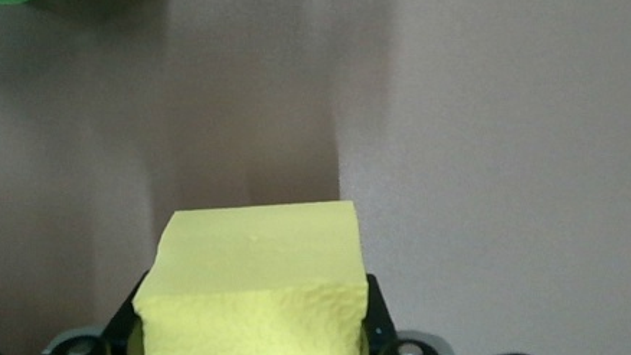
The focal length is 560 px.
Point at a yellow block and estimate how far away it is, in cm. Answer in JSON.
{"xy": [249, 302], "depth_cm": 12.5}
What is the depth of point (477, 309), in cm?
21.9
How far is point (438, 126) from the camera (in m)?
0.204
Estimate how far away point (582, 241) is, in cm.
21.6
